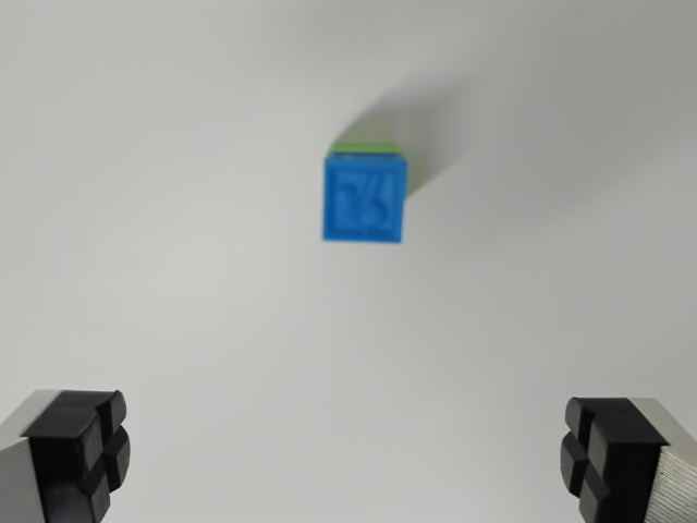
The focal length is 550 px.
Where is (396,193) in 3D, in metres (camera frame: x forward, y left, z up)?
(0.357, -0.026, 0.046)

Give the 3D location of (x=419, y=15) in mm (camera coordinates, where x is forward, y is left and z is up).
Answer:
(425, -48, 190)

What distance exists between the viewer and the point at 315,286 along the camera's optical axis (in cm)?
48.9

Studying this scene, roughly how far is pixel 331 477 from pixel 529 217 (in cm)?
31.3

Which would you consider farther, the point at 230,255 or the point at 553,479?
the point at 553,479

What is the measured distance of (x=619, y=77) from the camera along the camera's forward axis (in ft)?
1.430

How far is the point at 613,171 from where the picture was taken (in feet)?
1.497

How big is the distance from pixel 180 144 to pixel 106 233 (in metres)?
0.104

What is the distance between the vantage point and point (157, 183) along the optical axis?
0.466 metres

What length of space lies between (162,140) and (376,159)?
19.6 cm

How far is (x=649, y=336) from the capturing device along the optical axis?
497mm

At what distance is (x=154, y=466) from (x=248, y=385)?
0.133m

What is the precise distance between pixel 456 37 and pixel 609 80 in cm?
12.5

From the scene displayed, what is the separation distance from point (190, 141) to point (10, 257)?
7.65 inches

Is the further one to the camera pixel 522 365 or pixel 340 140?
pixel 522 365

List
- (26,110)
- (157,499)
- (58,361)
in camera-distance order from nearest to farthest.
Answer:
(26,110)
(58,361)
(157,499)

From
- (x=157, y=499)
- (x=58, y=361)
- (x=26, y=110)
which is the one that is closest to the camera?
(x=26, y=110)

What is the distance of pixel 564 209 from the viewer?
0.466m

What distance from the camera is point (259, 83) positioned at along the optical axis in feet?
1.447

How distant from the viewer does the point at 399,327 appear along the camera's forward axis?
19.64 inches

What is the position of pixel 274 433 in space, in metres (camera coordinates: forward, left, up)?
(0.532, 0.079, -0.163)

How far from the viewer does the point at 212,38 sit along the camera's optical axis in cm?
43.3

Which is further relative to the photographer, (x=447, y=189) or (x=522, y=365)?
(x=522, y=365)
